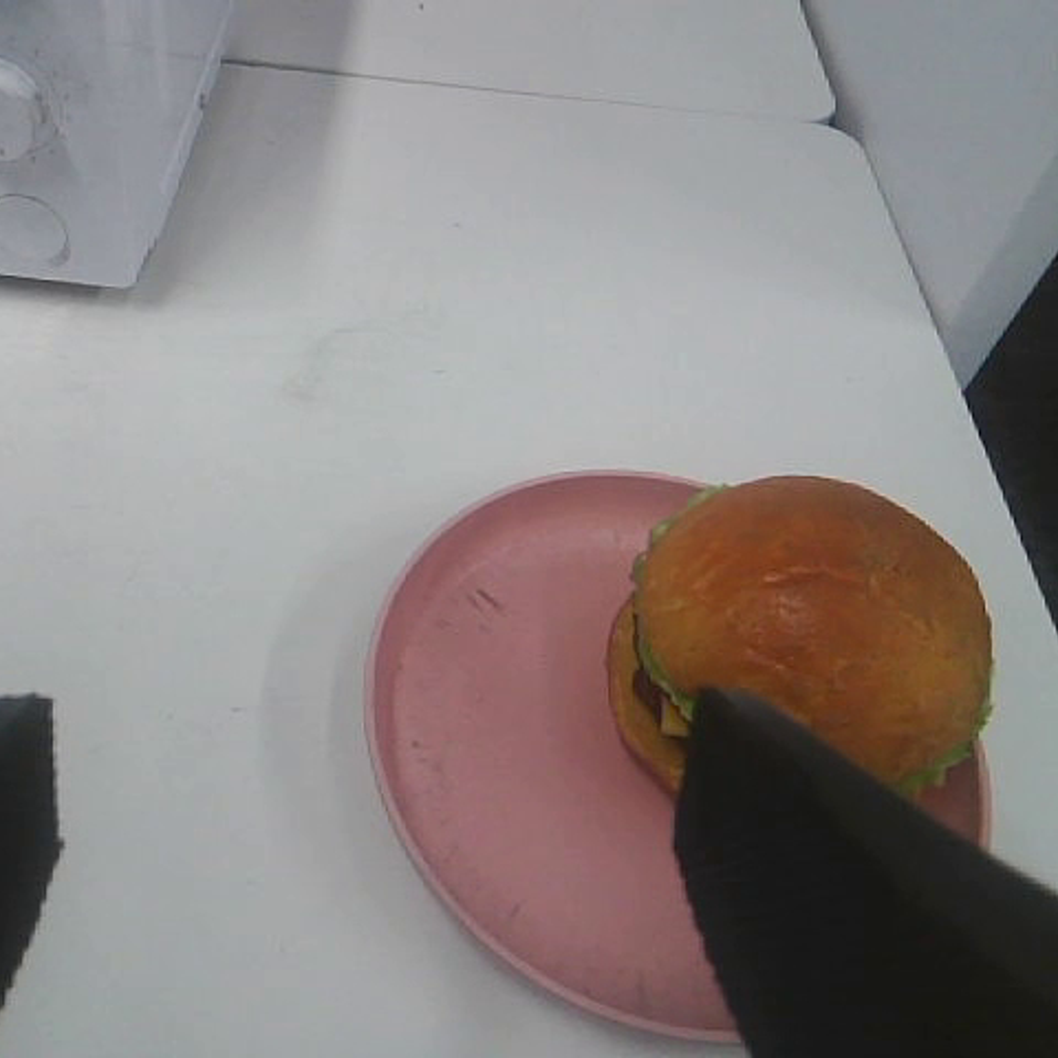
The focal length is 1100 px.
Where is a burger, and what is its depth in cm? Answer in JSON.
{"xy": [812, 622], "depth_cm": 32.3}
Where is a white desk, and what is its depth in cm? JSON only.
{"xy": [62, 510], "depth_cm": 45.2}
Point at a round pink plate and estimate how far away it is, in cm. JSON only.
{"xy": [514, 748], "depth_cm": 39.0}
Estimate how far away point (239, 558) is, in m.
0.442
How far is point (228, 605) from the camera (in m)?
0.428
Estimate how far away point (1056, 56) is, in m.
0.492
